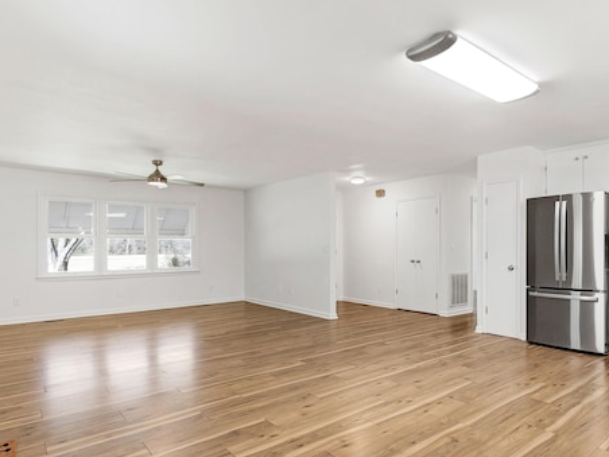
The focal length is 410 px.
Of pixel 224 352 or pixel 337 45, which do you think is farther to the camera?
pixel 224 352

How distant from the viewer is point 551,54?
266 centimetres

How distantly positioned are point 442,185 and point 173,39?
5.52 m

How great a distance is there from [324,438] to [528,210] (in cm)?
390

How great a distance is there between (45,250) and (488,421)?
744cm

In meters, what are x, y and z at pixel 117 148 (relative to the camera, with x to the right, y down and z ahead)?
(-2.34, -1.00, 5.63)

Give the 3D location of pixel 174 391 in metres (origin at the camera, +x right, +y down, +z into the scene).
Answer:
(-1.08, 1.38, 3.58)

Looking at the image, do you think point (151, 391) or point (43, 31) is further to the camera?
point (151, 391)

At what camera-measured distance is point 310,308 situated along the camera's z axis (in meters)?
7.49

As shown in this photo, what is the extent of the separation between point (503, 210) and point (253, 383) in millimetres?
3840

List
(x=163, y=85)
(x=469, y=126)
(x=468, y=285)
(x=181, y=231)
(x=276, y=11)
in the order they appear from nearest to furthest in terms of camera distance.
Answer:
(x=276, y=11) → (x=163, y=85) → (x=469, y=126) → (x=468, y=285) → (x=181, y=231)

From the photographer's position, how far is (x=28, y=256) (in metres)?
7.39

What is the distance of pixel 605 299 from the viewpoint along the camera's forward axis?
4269 millimetres

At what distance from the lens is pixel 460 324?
6.16 metres

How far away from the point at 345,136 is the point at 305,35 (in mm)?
2325

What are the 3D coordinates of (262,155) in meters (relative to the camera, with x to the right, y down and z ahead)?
(-0.56, -1.00, 5.94)

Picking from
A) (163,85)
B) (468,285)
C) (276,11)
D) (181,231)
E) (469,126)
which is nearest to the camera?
(276,11)

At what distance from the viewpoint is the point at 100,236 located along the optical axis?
802cm

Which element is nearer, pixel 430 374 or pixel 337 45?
pixel 337 45

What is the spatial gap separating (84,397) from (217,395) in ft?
3.59

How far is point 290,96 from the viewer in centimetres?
358

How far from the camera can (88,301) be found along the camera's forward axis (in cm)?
781

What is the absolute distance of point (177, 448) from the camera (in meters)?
2.55
